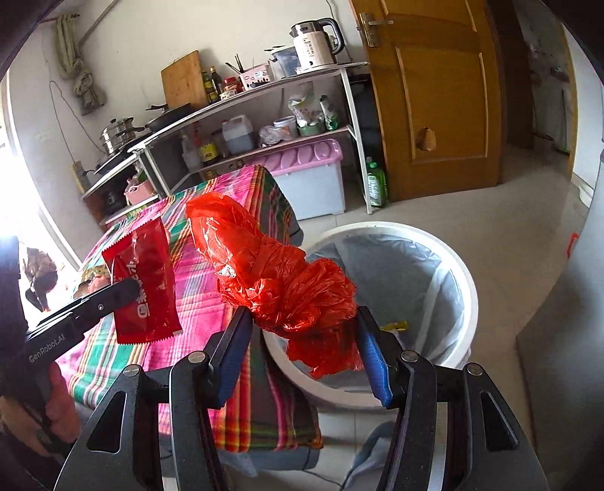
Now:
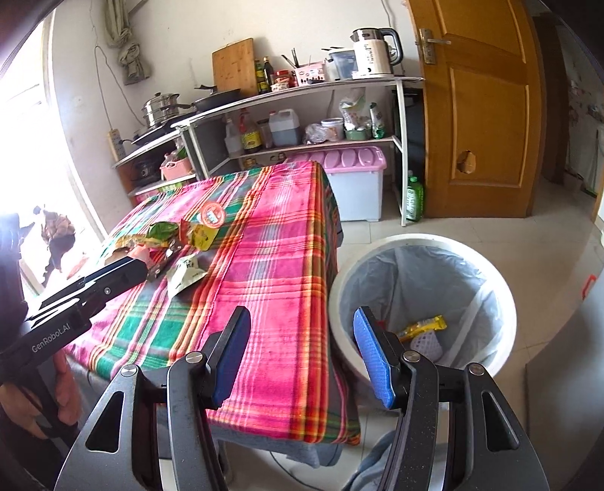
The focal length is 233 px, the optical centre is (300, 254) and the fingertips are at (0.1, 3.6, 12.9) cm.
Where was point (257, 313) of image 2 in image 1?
[188, 329]
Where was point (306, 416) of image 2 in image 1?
[226, 427]
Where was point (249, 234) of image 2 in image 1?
[188, 252]
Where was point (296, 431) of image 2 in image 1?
[219, 441]
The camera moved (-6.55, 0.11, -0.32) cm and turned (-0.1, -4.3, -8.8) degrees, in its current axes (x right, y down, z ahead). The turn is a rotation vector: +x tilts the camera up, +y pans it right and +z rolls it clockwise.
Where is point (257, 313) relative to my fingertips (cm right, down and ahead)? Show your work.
In image 1: (188, 329)
Lens distortion: too large to triangulate
Depth ≈ 21.7 cm
Right of the camera ≈ -4.2 cm
Down from the camera ≈ 5.7 cm
From the fingertips = (right, down, depth) - fingertips = (-4.2, 5.7, 21.7) - (0.1, 3.6, 12.9) = (-4.3, 2.1, 8.8) cm
Between the fingers? no
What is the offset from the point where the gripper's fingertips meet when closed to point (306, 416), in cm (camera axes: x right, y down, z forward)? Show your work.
In image 1: (226, 427)
Lens distortion: too large to triangulate
Depth ≈ 13.5 cm
Right of the camera ≈ 0.4 cm
Down from the camera ≈ 11.4 cm
From the fingertips = (right, down, depth) - fingertips = (0.4, 11.4, 13.5) - (0.1, 3.6, 12.9) = (0.3, 7.8, 0.6) cm
Between the fingers? no
